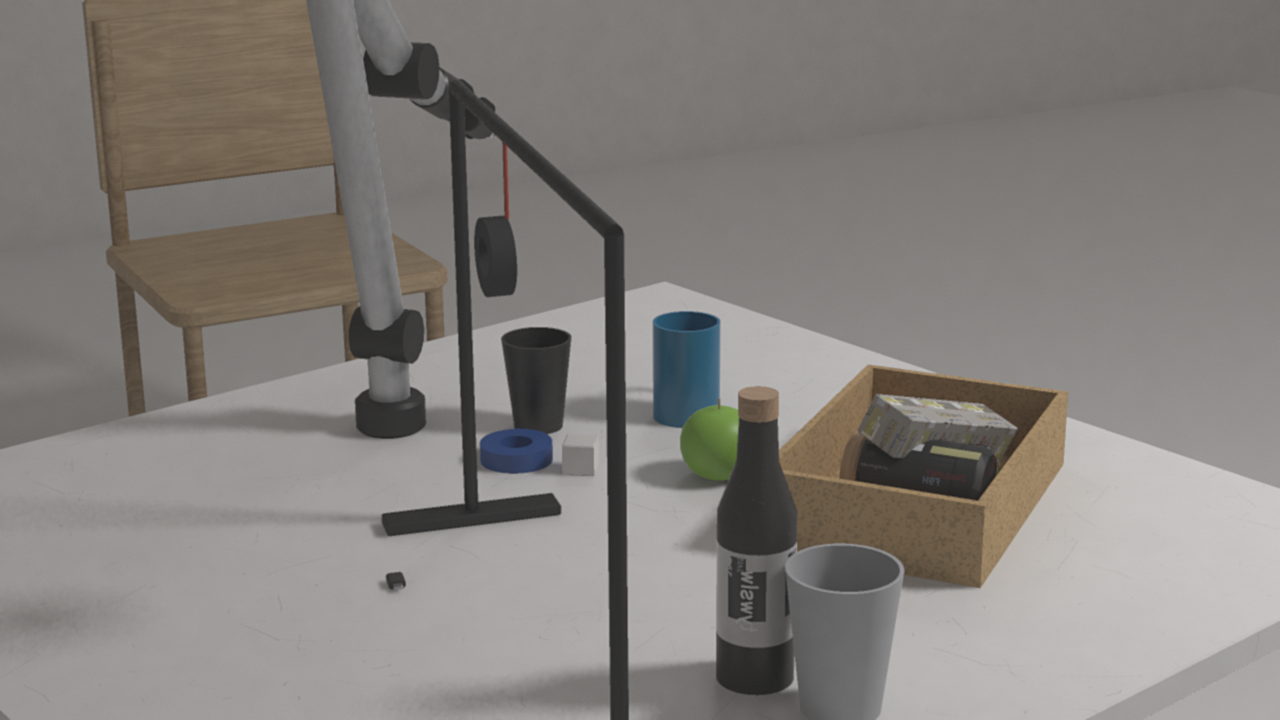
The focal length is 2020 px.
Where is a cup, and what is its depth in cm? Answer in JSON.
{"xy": [537, 376], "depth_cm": 200.4}
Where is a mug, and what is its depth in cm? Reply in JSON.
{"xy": [685, 365], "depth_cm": 202.5}
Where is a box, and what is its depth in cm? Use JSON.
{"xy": [933, 422], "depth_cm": 178.5}
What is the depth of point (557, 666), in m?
1.565
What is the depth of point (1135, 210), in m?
5.167
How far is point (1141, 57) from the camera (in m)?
6.429
